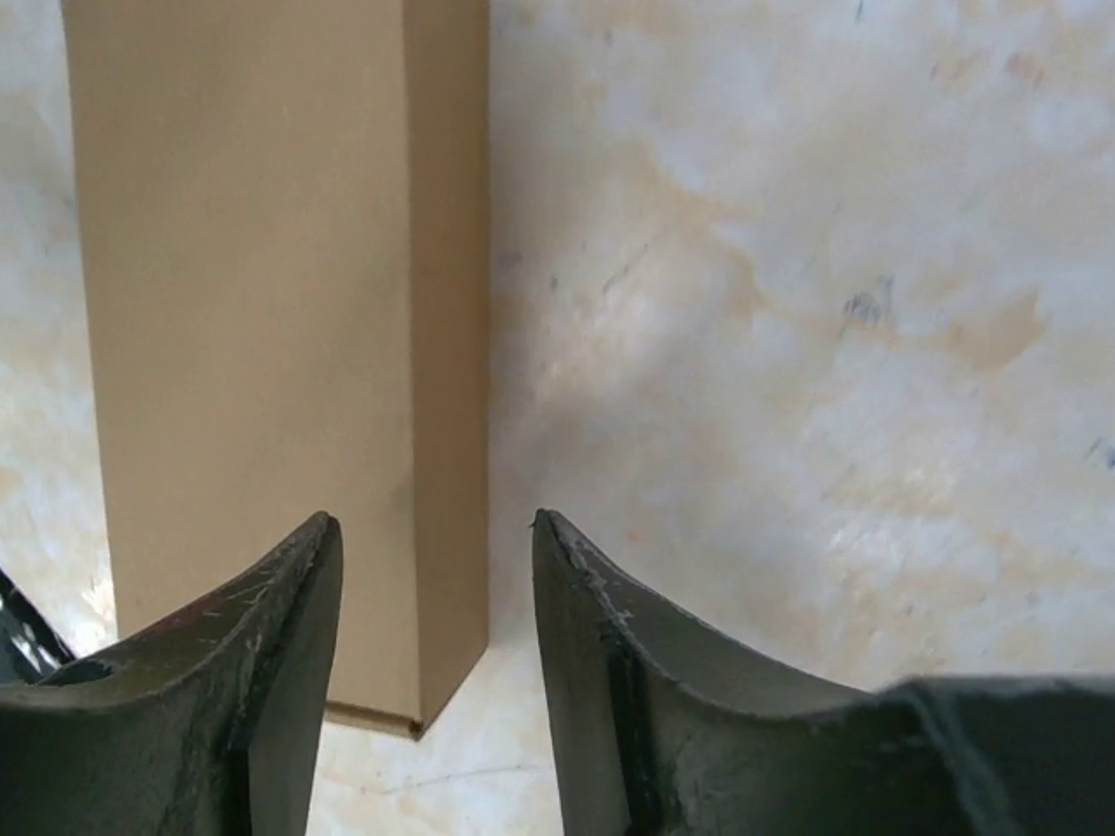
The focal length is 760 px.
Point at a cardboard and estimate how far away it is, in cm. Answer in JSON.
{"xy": [279, 117], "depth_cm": 16.3}
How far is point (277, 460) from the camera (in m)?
0.176
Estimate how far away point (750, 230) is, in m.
0.179
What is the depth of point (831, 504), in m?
0.182
